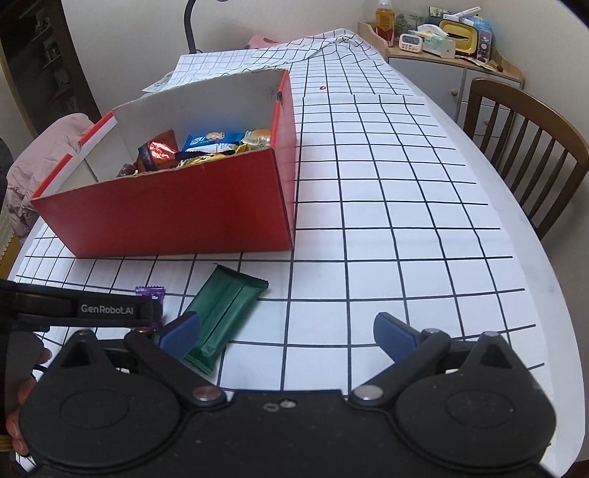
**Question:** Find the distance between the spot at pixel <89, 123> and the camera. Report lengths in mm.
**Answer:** The camera is 848 millimetres from the spot at pixel <89, 123>.

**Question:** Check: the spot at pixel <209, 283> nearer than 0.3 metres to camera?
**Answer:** Yes

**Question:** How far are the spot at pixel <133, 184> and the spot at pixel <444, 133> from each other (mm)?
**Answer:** The distance is about 426 millimetres.

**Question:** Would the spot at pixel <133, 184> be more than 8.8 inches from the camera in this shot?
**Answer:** No

